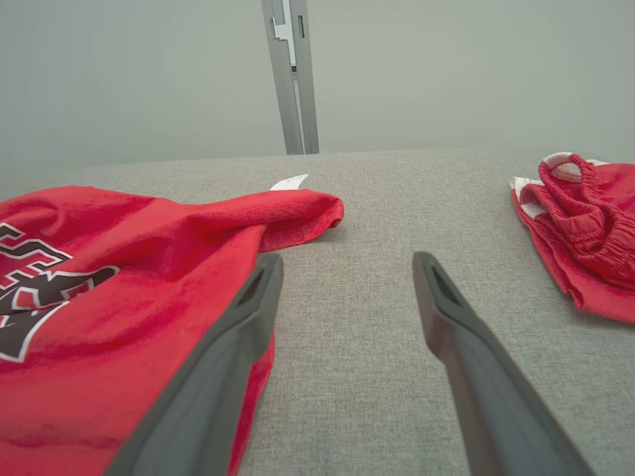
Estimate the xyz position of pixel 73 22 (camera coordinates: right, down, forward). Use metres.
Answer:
(-0.461, -0.408, 0.611)

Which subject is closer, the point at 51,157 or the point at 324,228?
the point at 324,228

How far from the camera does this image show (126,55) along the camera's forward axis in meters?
0.643

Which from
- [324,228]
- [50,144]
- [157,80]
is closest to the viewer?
[324,228]

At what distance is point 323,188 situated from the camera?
342mm

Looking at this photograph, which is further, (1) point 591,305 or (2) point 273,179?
(2) point 273,179

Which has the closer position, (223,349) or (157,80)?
(223,349)

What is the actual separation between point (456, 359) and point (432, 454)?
11.1 centimetres

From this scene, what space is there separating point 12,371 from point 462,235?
0.315 metres

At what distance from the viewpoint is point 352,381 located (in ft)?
0.587

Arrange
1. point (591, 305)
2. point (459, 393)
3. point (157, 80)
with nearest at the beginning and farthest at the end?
point (459, 393)
point (591, 305)
point (157, 80)

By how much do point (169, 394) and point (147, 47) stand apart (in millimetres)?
756

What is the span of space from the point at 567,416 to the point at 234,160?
0.420 metres

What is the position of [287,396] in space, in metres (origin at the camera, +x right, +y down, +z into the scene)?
(-0.016, 0.085, 0.177)

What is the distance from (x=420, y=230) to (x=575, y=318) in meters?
0.123

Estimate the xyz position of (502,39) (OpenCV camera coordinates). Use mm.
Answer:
(345, -372, 576)

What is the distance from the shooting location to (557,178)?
0.273 m

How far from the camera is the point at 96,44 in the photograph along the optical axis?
634 millimetres

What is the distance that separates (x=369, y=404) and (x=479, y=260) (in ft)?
0.452

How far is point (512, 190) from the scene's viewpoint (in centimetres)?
30.0

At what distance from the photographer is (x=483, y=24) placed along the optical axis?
0.565 meters

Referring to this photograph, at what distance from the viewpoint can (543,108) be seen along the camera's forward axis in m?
0.641

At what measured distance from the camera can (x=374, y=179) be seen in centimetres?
35.2
